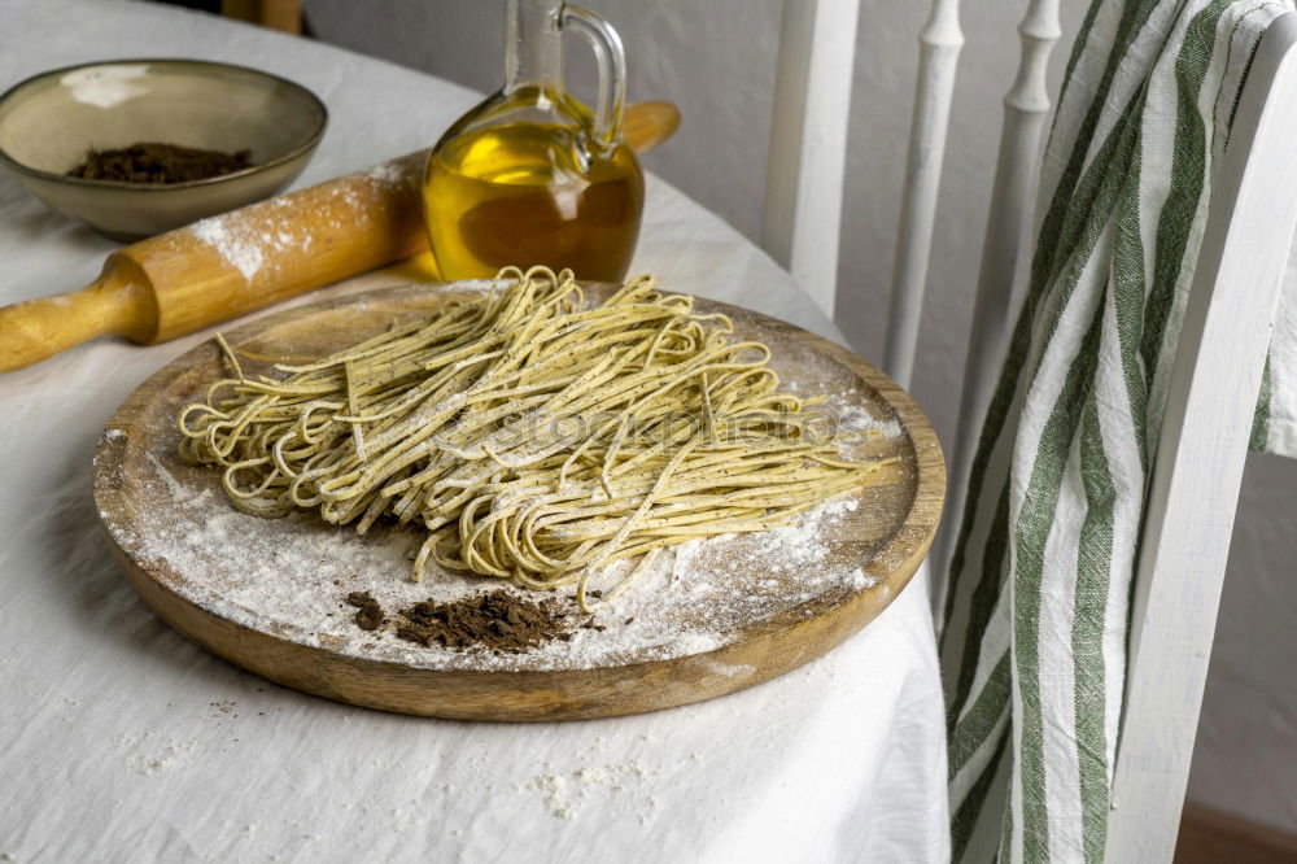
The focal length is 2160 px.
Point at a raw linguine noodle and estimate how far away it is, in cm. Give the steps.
Position in the image: (531, 433)
Endpoints: (183, 433), (878, 465)
Size in pixels = √((878 - 183)² + (465 - 433)²) = 696 px
True size ≈ 26.0 cm
Distance from the camera = focal length · true size / size in pixels = 2160 · 26.0 / 696 = 80.7 cm
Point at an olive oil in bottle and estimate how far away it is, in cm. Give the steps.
Position in the image: (531, 203)
Endpoints: (424, 197), (642, 208)
Size in pixels = √((642 - 424)² + (208 - 197)²) = 218 px
True size ≈ 9.4 cm
Distance from the camera = focal length · true size / size in pixels = 2160 · 9.4 / 218 = 93.1 cm
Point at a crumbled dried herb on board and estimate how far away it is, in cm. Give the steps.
Position in the image: (471, 620)
Endpoints: (357, 615), (601, 628)
Size in pixels = √((601 - 357)² + (628 - 615)²) = 244 px
True size ≈ 8.1 cm
Distance from the camera = focal length · true size / size in pixels = 2160 · 8.1 / 244 = 71.7 cm
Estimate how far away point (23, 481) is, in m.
0.83
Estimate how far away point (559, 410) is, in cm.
81.3
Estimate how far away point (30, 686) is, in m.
0.72
